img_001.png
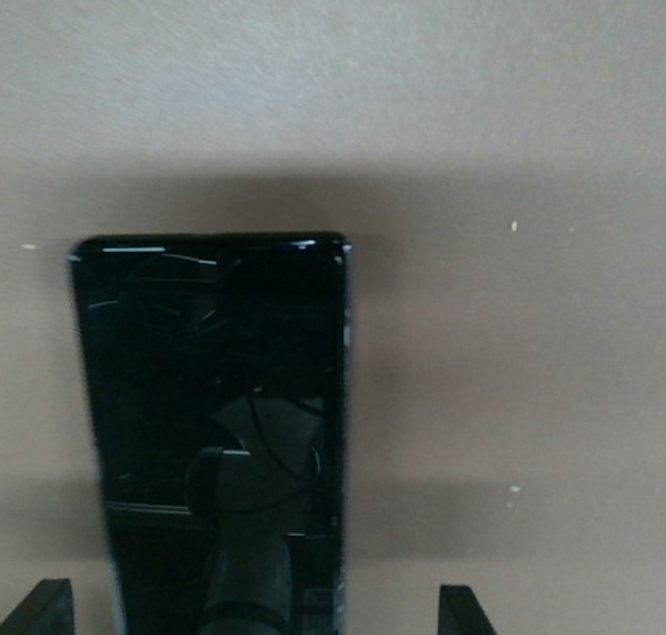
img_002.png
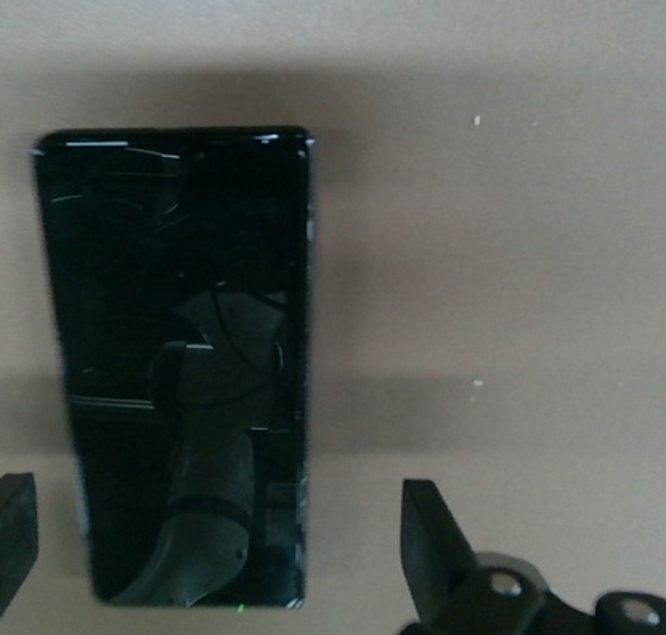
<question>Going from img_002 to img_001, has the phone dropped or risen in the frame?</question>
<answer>dropped</answer>
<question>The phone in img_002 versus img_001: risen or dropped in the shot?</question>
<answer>risen</answer>
